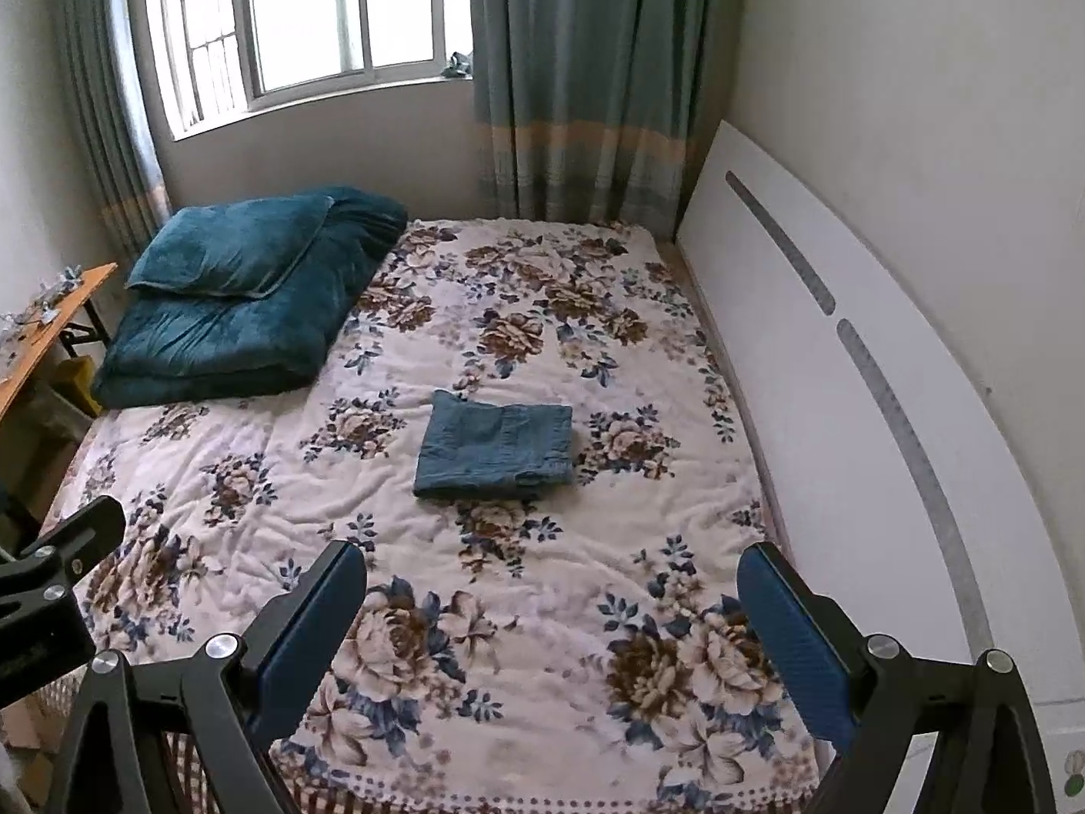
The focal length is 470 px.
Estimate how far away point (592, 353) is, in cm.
107.9
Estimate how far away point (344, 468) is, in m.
0.862
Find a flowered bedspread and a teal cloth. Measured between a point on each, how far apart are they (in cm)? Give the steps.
Flowered bedspread: at (546, 697), depth ≈ 59.9 cm
Teal cloth: at (478, 450), depth ≈ 86.1 cm
Offset in the image plane ≈ 37.0 cm
Depth offset = 86.1 - 59.9 = 26.2 cm
Distance = sqrt(offset in the image plane^2 + depth offset^2) = sqrt(37.0^2 + 26.2^2) = 45.3 cm
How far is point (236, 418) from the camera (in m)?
0.923
